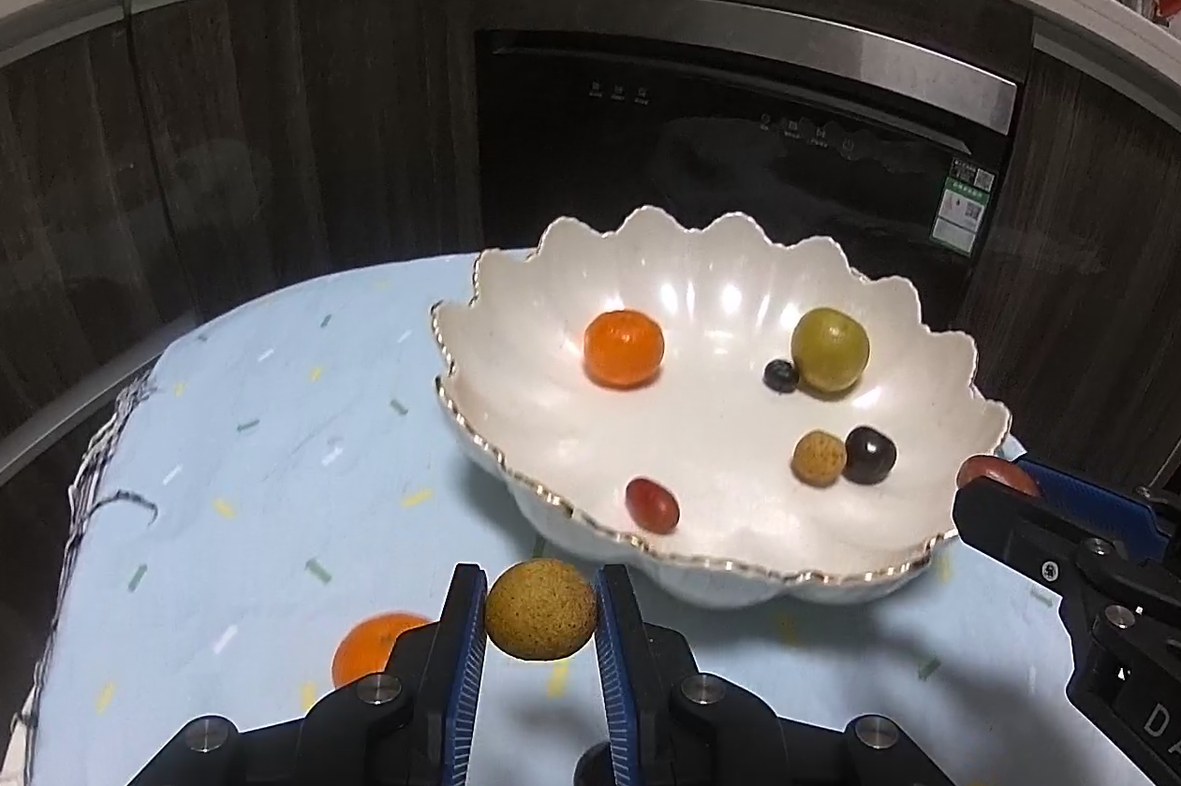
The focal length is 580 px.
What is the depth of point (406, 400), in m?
0.322
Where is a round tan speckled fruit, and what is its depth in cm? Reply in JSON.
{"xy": [540, 608], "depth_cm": 10.9}
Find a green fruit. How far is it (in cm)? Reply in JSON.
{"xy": [830, 350], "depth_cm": 28.8}
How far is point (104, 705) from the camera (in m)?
0.174
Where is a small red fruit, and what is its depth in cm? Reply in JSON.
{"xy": [652, 504], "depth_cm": 24.1}
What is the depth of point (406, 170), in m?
0.648
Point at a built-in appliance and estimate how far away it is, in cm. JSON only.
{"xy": [744, 144], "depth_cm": 48.2}
